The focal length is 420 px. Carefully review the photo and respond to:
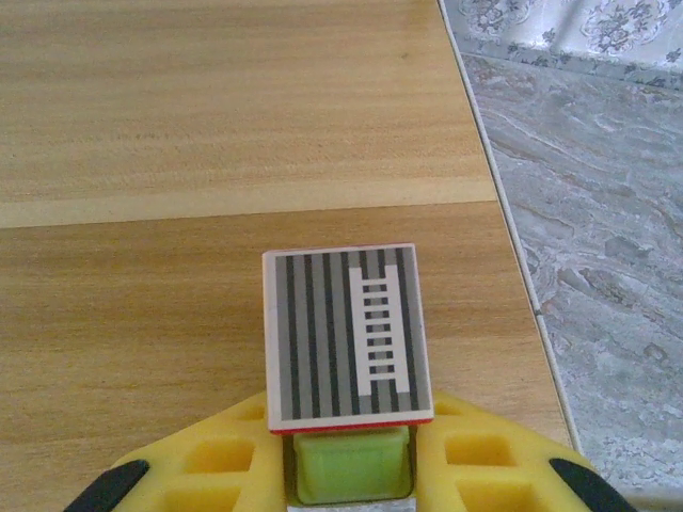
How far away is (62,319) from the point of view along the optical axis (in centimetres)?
11.1

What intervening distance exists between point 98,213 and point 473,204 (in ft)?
0.378

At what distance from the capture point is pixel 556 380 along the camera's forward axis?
0.347 feet

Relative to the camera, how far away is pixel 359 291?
0.227 ft

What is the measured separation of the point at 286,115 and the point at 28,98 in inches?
3.66

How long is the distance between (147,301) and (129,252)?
0.057ft

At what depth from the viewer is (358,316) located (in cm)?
6.8

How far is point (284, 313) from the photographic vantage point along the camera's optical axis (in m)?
0.068

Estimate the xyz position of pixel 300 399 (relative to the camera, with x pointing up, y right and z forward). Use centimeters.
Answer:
(-2.2, -0.7, 6.5)

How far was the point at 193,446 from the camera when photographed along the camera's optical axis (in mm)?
71

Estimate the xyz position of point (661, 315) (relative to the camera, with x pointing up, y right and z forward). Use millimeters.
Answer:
(-41, 221, 287)

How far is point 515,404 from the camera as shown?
4.05 inches

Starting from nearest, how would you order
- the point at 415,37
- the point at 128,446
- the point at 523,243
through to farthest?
1. the point at 128,446
2. the point at 415,37
3. the point at 523,243

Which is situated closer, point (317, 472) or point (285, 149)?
point (317, 472)

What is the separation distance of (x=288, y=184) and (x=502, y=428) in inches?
3.62

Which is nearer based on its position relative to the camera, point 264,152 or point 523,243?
point 264,152

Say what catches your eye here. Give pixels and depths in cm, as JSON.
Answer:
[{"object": "striped truck", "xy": [347, 341], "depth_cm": 6.7}]

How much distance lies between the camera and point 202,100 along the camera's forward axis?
0.487 feet
